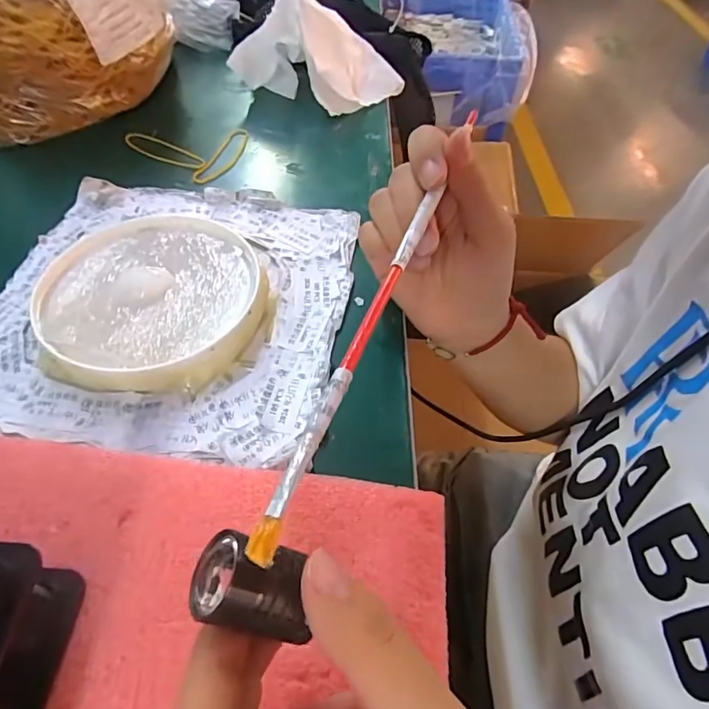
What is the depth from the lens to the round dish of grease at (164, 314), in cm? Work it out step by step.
Edges: (29, 305), (268, 305)
Actual span across the view ≈ 13.5 cm
Apparent span = 268 − 29 = 239 px
Focal length ≈ 480 px
Depth = focal length × actual span ÷ apparent span = 480 × 13.5 ÷ 239 = 27.1 cm
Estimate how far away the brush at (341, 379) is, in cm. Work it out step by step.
Edges: (428, 190), (254, 565)
Actual span across the view ≈ 16.3 cm
Apparent span = √((428 − 254)² + (565 − 190)²) = 413 px
Depth = focal length × actual span ÷ apparent span = 480 × 16.3 ÷ 413 = 18.9 cm
